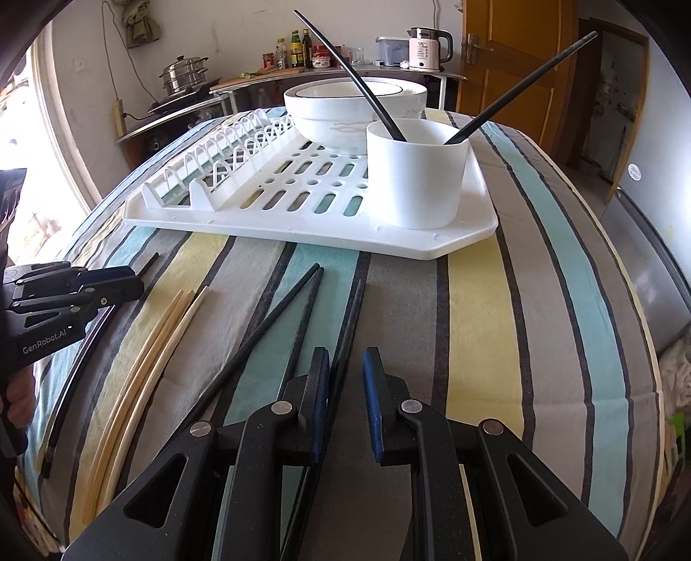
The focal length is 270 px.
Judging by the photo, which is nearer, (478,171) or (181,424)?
(181,424)

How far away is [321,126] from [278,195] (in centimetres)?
8.0

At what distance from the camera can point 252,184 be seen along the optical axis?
0.23 metres

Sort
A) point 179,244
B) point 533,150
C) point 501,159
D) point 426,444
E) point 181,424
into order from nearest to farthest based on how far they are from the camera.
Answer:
1. point 426,444
2. point 181,424
3. point 179,244
4. point 501,159
5. point 533,150

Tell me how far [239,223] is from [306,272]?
0.229ft

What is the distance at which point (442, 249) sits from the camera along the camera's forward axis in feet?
0.49

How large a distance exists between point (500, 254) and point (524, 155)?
264 mm

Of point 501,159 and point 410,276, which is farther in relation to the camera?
point 501,159

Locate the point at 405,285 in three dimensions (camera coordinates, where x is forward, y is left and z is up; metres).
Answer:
(0.157, -0.037, 0.003)

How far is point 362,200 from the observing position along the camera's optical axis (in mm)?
203

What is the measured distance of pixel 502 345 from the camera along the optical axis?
128 millimetres

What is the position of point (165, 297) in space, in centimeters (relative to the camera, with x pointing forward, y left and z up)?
(16.0, 12.7, -0.6)

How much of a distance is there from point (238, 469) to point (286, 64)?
1732 millimetres

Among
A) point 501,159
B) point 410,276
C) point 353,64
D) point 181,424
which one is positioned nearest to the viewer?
point 181,424

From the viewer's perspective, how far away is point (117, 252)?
0.662ft

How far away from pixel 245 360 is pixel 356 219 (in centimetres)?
11.8

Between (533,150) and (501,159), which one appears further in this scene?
(533,150)

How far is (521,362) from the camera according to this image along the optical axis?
121mm

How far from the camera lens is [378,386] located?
0.299 feet

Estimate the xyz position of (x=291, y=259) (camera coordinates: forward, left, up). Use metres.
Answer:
(0.174, 0.034, 0.020)

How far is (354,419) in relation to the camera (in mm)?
112

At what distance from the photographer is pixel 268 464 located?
0.05 m

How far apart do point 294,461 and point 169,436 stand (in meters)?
0.09
